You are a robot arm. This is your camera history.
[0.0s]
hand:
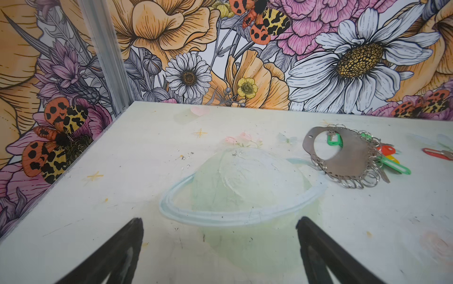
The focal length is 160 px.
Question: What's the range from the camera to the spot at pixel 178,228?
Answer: 0.203m.

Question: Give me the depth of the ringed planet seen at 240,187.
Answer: 0.255m.

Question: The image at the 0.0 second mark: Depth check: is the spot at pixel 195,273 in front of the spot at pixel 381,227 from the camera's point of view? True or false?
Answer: True.

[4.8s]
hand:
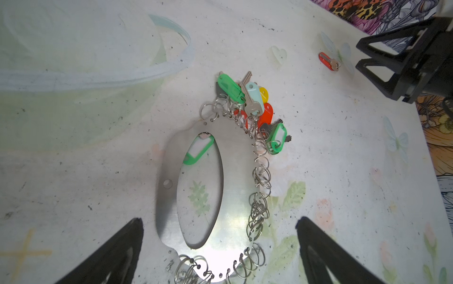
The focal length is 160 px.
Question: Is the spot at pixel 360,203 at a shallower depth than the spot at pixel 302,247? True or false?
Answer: False.

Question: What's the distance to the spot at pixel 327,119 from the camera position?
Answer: 0.296m.

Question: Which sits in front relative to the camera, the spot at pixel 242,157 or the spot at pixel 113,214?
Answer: The spot at pixel 113,214.

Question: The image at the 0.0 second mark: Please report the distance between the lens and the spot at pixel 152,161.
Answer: 0.285m.

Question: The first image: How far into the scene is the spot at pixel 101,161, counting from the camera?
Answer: 0.278m.

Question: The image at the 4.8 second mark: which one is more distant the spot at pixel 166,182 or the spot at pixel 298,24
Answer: The spot at pixel 298,24.

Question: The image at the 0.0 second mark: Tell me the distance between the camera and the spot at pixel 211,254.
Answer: 0.183m.

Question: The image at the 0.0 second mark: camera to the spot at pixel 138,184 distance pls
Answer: 0.248m.

